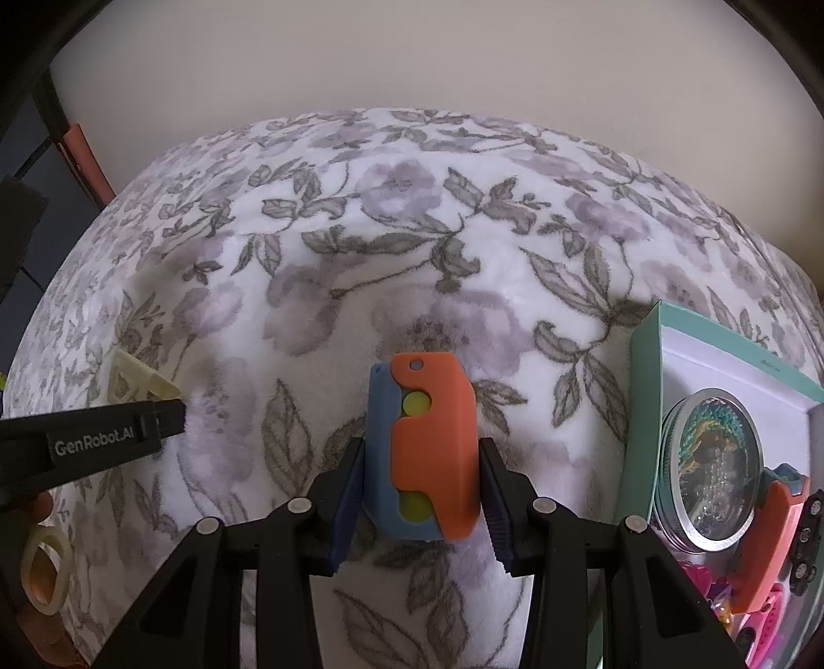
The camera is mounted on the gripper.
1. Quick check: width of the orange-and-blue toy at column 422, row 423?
0.039 m.
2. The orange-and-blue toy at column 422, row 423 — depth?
0.109 m.
